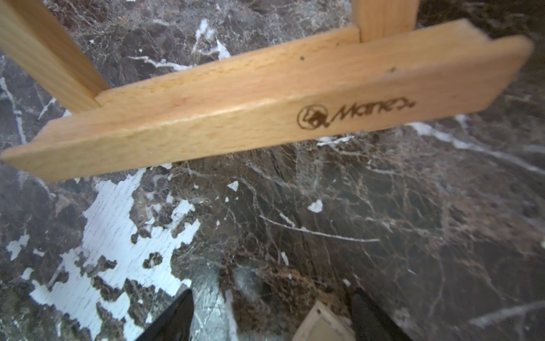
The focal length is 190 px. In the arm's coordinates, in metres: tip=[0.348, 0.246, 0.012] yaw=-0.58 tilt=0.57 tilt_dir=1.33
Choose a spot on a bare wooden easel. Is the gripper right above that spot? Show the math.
Bare wooden easel: pixel (373, 75)
Going straight down, the gripper lands at: (284, 269)
Gap right in the picture ≈ 0.033 m
Gap up in the picture ≈ 0.075 m
Picture right, in the arm's axes = (cos(yaw), sin(yaw)) = (cos(-0.58), sin(-0.58)) = (0.836, -0.548)
Picture up, in the arm's axes = (-sin(yaw), cos(yaw)) = (0.548, 0.836)
Move = gap right · picture right + gap up · picture up = 0.033 · (0.836, -0.548) + 0.075 · (0.548, 0.836) = (0.069, 0.045) m
Goal = tip + move = (0.348, 0.246) + (0.069, 0.045) = (0.417, 0.291) m
Length of the move = √(0.069² + 0.045²) = 0.082 m
Lined up (within 0.02 m)? 0.082 ≥ 0.02, so no
